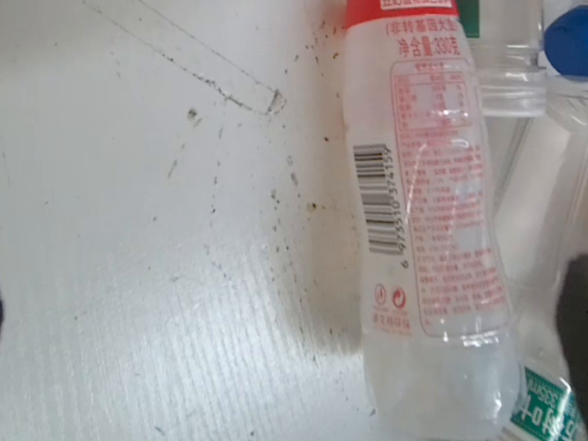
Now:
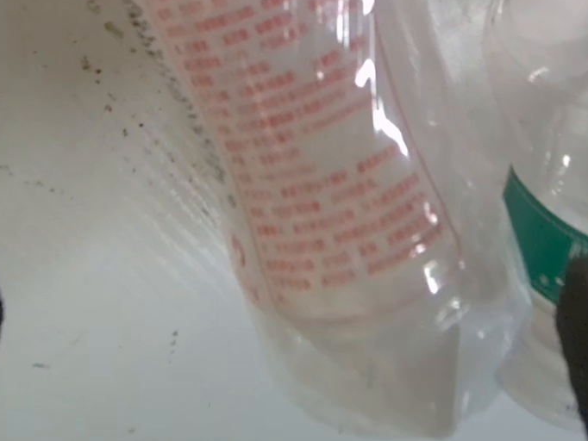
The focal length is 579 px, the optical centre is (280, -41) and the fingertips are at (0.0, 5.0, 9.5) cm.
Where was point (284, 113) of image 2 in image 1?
[449, 215]
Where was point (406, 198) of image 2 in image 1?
[492, 276]
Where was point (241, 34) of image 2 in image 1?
[442, 171]
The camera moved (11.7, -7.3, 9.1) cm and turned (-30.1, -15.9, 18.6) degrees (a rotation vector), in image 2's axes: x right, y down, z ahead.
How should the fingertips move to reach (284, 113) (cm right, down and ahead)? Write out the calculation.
Same point in image 1: (449, 215)
Lens distortion: small
Corrected for the turn = (449, 215) rotated by (30.1, 15.9, -18.6) degrees = (658, -188)
Parallax in x = 658 − 284 = 374 px
Pixels from centre = 658 − 280 = 378 px
Depth = (focal length × move right − pixels from centre × move ahead) / parallax = (579 × 11.7 − 378 × 9.1) / 374 = (6774.3 − 3439.8) / 374 = 3334.5 / 374 = 8.9 cm
Right of the camera ≈ 0.1 cm
Down from the camera ≈ 2.2 cm
From the fingertips = (right, down, depth) − fingertips = (0.1, 2.2, 8.9) − (0.0, 5.0, 9.5) = (0.1, -2.8, -0.6) cm
Between the fingers? no
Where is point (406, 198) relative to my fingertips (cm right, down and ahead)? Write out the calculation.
Same point in image 1: (492, 276)
Lens distortion: small
Corrected for the turn = (492, 276) rotated by (30.1, 15.9, -18.6) degrees = (714, -143)
Parallax in y = -143 − 198 = -341 px
Pixels from centre = -143 − (-41) = -102 px
Depth = (focal length × move down − pixels from centre × move ahead) / parallax = (579 × (-7.3) − (-102) × 9.1) / (-341) = (-4226.7 − (-928.2)) / (-341) = -3298.5 / (-341) = 9.7 cm
Right of the camera ≈ 2.1 cm
Down from the camera ≈ 3.8 cm
From the fingertips = (right, down, depth) − fingertips = (2.1, 3.8, 9.7) − (0.0, 5.0, 9.5) = (2.1, -1.2, 0.2) cm
Between the fingers? maybe
